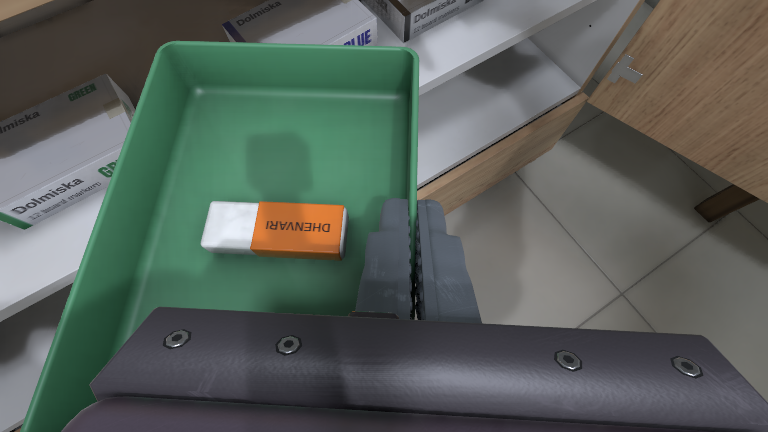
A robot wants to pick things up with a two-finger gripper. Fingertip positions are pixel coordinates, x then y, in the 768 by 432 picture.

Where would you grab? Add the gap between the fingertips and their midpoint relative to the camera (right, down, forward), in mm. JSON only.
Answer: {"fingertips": [[272, 283], [287, 188]], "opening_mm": 46, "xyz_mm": [-47, 8, 175]}

